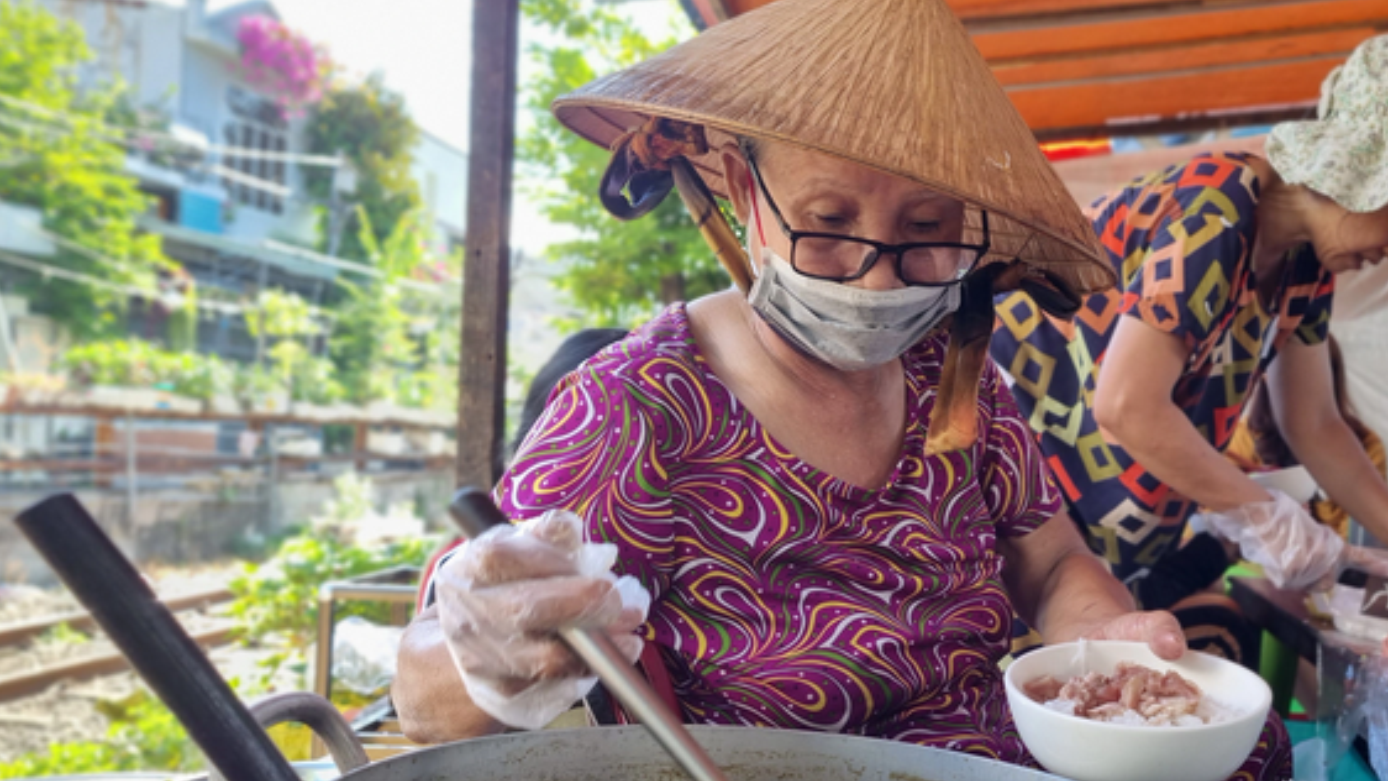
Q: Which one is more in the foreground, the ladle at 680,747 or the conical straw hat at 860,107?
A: The ladle sits closer.
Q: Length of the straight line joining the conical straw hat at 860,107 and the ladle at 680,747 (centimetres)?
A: Roughly 50.1 centimeters in a straight line.
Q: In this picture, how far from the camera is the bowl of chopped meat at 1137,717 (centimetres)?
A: That's 94.0 centimeters.
